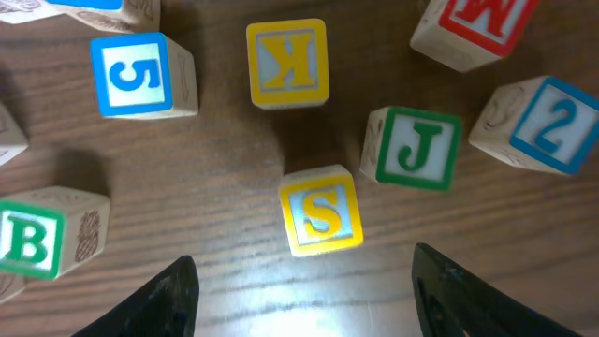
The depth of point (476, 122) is 14.3 cm.
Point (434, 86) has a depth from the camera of 14.4 cm.
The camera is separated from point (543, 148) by 11.6 cm.
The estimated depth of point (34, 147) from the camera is 15.1 cm.
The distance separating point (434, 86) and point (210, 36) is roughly 10.9 cm.
